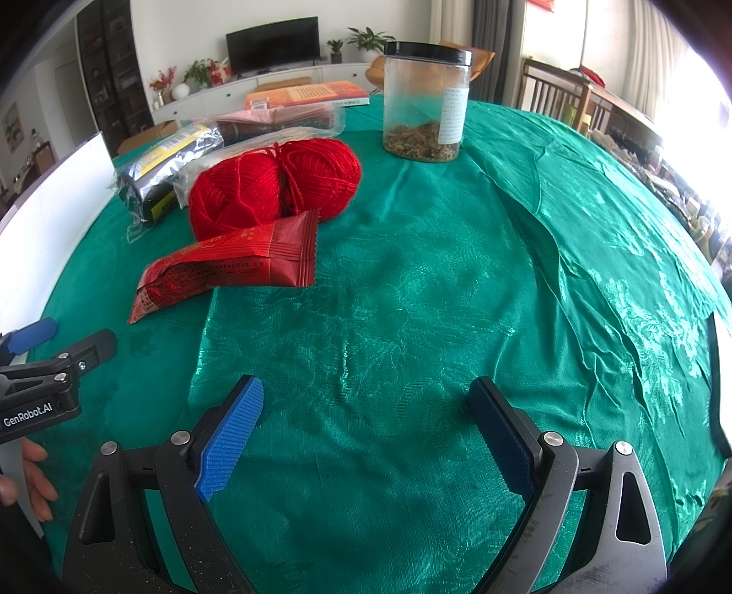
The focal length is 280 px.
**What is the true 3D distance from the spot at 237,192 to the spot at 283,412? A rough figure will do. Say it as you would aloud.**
Eleven centimetres

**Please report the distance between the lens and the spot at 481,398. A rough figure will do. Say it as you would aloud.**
Ten centimetres

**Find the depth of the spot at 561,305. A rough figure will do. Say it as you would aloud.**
Thirteen centimetres

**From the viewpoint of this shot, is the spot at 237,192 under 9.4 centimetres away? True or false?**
False

